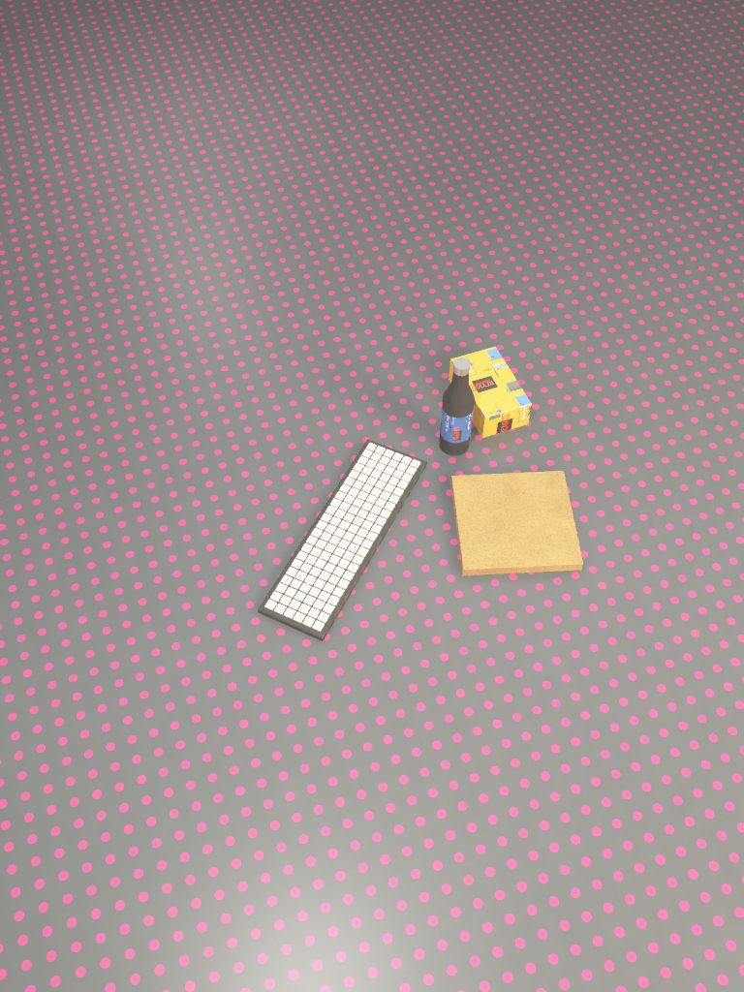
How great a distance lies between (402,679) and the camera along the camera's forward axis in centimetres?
173.0

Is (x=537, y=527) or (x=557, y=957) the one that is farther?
(x=537, y=527)

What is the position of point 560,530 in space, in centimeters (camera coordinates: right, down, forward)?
(34.8, 6.4, 188.3)

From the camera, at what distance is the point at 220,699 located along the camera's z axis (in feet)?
5.61

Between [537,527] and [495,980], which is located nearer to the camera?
[495,980]

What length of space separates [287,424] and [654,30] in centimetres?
178.1

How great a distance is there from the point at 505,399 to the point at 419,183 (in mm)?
786

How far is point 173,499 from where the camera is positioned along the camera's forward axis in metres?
1.96

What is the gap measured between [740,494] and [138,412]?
1.21 meters

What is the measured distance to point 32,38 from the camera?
9.599 feet

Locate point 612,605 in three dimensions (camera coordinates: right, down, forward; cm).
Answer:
(42.8, 19.6, 181.3)

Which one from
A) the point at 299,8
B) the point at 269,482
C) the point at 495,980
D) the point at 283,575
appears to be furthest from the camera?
the point at 299,8

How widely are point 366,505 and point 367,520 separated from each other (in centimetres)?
3.4

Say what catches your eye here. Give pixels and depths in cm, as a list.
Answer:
- box (495,393): 202.8 cm

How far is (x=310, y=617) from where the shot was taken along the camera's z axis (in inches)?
70.15

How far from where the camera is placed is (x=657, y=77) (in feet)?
9.18

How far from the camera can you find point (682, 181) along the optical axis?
2526 mm

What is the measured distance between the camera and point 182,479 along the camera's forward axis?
198.4 cm
